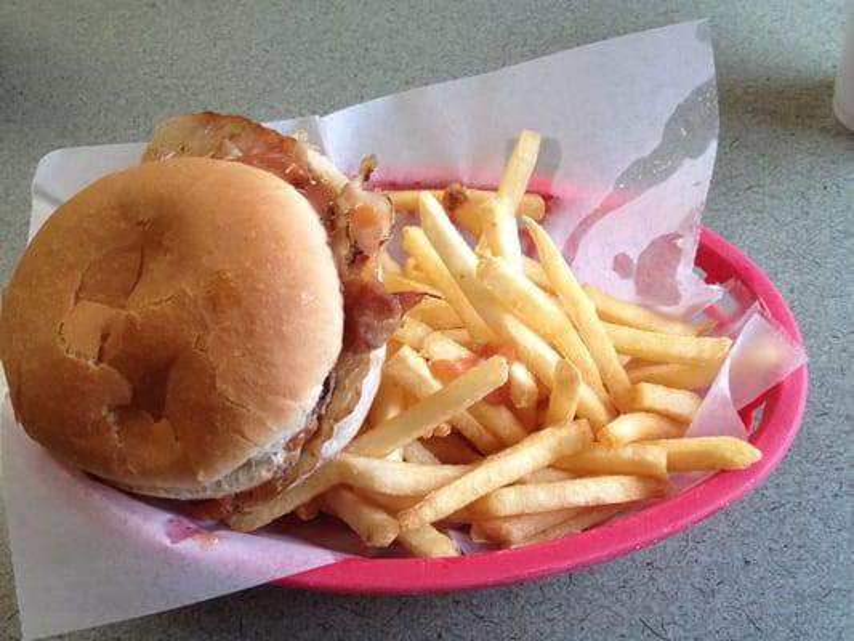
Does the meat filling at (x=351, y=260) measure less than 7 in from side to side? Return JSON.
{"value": true}
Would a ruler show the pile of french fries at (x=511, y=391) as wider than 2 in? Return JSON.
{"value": true}
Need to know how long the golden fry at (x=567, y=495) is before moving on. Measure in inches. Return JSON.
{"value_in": 2.9}
